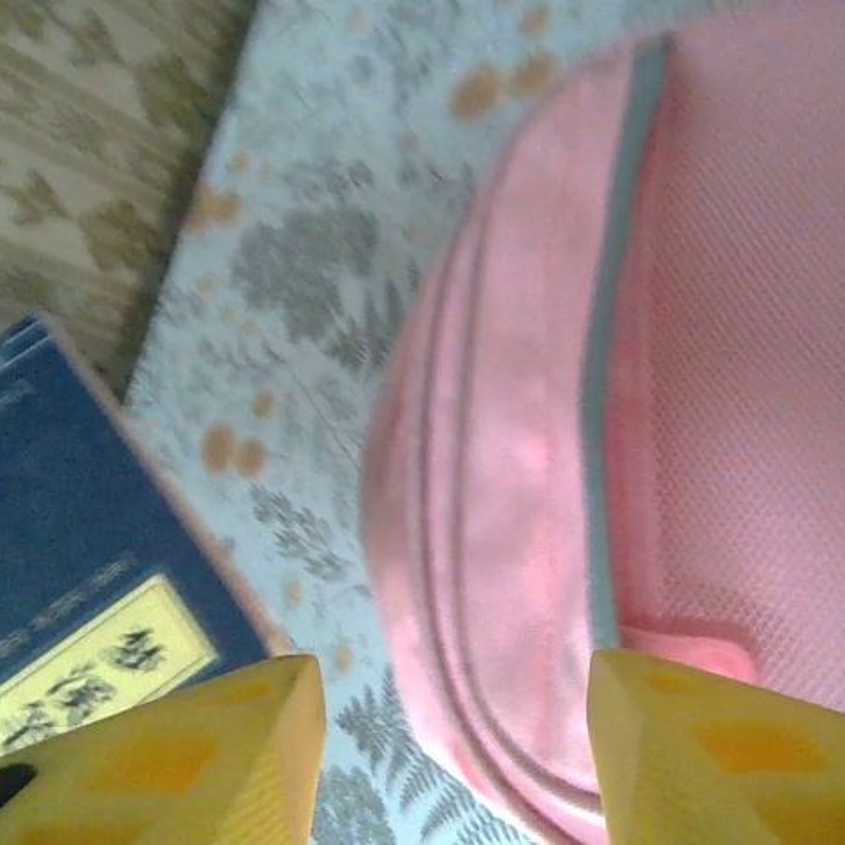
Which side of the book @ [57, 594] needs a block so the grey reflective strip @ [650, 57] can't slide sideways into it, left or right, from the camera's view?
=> Right.
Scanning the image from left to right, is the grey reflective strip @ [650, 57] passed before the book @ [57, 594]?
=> No.
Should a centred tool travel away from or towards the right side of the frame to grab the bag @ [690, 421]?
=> Towards.
